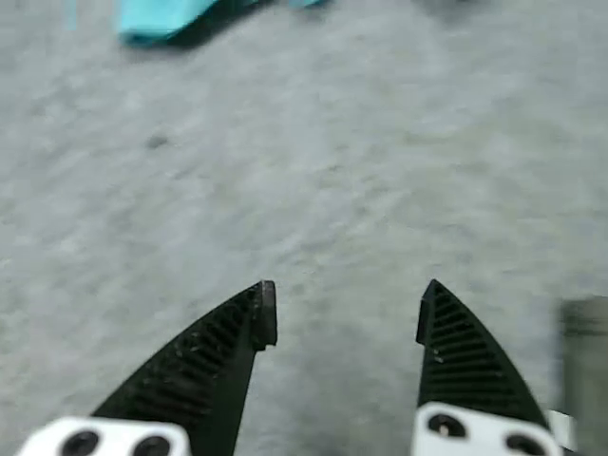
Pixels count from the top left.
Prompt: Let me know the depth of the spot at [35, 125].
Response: 19.1 cm

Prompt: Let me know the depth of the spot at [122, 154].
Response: 19.5 cm

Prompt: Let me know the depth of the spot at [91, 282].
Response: 18.2 cm

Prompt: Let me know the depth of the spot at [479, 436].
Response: 7.2 cm

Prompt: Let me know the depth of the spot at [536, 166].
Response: 23.5 cm

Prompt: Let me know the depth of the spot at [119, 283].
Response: 18.4 cm

